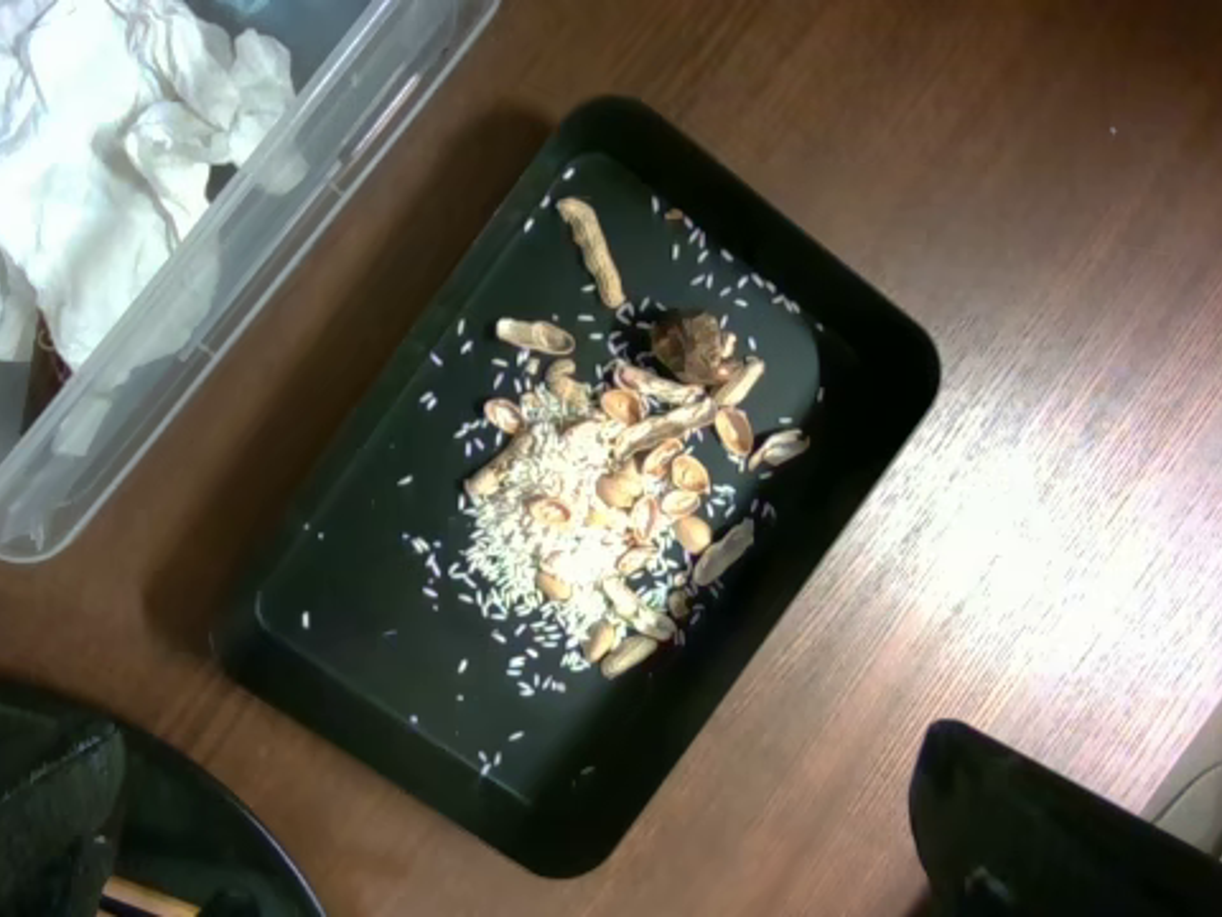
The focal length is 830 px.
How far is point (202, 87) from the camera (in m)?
0.301
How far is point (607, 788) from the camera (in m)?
0.357
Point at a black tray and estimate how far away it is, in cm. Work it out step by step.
Location: (352, 671)
Opposite edges: (383, 773), (778, 216)
Size in pixels = √((778 − 383)² + (773 − 216)²) = 683 px
Physical size ≈ 28.0 cm
Depth = focal length × physical size ÷ size in pixels = 830 × 28.0 ÷ 683 = 34.0 cm
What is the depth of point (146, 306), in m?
0.241
